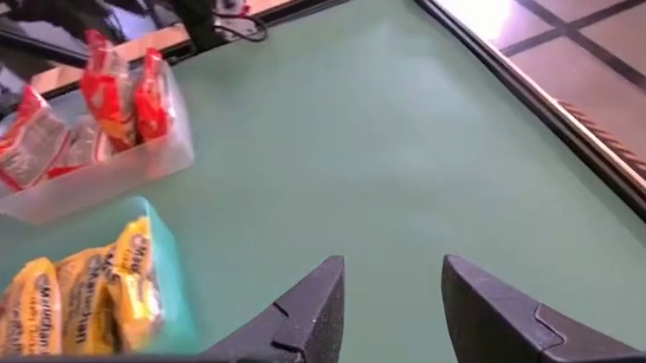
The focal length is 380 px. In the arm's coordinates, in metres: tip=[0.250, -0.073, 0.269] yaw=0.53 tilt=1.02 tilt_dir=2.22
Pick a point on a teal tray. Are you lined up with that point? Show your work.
Teal tray: at (173, 295)
Going straight down, the gripper lands: below the picture
Offset right in the picture ≈ -0.256 m
Offset up in the picture ≈ 0.120 m
Picture right, in the arm's axes = (cos(yaw), sin(yaw)) = (cos(0.53), sin(0.53)) = (0.863, 0.506)
Picture up, in the arm's axes = (-sin(yaw), cos(yaw)) = (-0.506, 0.863)
Move = offset right × picture right + offset up × picture up = -0.256 × (0.863, 0.506) + 0.120 × (-0.506, 0.863) = (-0.282, -0.026) m
Goal = tip + move = (0.250, -0.073) + (-0.282, -0.026) = (-0.032, -0.099) m
Length of the move = √((-0.282)² + (-0.026)²) = 0.283 m
Lined up (within 0.02 m)? 0.283 ≥ 0.02, so no
